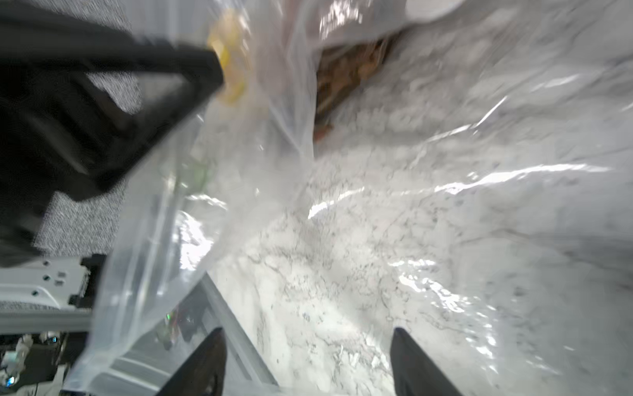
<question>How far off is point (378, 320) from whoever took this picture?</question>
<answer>214 mm.</answer>
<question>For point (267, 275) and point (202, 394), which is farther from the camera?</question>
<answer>That's point (267, 275).</answer>
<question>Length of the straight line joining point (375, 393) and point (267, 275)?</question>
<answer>Somewhere around 181 mm.</answer>
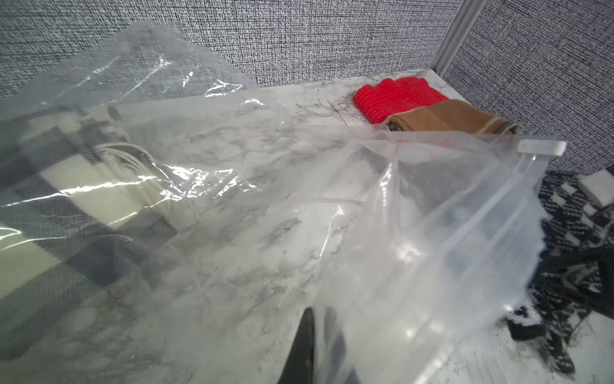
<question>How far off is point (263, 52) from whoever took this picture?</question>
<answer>443 mm.</answer>
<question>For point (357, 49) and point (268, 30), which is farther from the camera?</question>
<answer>That's point (357, 49).</answer>
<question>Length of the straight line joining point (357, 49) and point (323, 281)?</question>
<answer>Somewhere around 515 mm.</answer>
